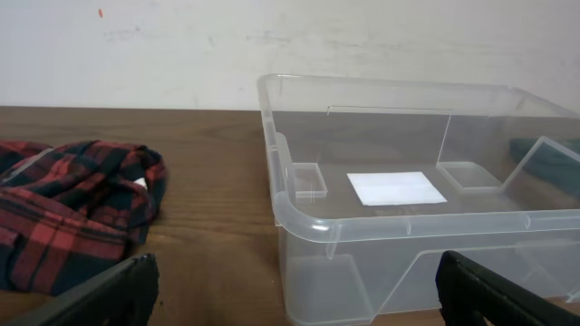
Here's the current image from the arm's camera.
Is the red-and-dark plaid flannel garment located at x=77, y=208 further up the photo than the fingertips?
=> Yes.
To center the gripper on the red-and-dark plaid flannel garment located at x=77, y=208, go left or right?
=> Left.
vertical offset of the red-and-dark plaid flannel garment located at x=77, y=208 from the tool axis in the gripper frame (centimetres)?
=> 8.8 centimetres down.
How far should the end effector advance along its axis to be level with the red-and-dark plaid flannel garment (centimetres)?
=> Approx. 15.9 centimetres.
